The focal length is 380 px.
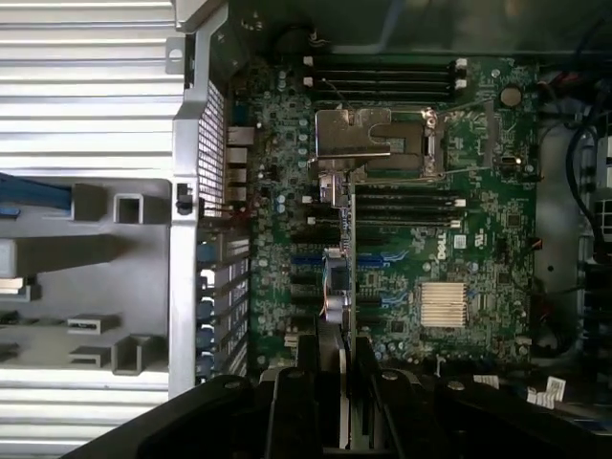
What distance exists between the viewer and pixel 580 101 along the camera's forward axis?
0.375 metres

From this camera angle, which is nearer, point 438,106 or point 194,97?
point 194,97

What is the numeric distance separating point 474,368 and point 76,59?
0.535 m

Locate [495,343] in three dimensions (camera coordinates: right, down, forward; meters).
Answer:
(0.191, 0.110, 0.374)

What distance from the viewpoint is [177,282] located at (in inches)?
9.21

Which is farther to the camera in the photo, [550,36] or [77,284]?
[77,284]

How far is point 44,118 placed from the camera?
0.418 metres

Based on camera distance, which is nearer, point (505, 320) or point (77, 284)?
point (505, 320)

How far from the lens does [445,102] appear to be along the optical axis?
369 mm

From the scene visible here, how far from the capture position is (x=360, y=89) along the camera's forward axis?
374mm

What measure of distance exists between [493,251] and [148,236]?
0.360m

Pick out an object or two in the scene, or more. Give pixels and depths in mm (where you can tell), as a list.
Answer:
- gpu [346, 248]
- motherboard [460, 257]: 374 mm

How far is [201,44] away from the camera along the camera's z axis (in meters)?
0.247

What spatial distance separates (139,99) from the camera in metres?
0.411

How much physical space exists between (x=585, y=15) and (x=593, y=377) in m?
0.299

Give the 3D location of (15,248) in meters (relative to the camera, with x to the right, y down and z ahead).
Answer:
(-0.211, 0.010, 0.271)

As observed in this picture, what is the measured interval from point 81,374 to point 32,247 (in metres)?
0.201

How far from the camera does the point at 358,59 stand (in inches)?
14.70
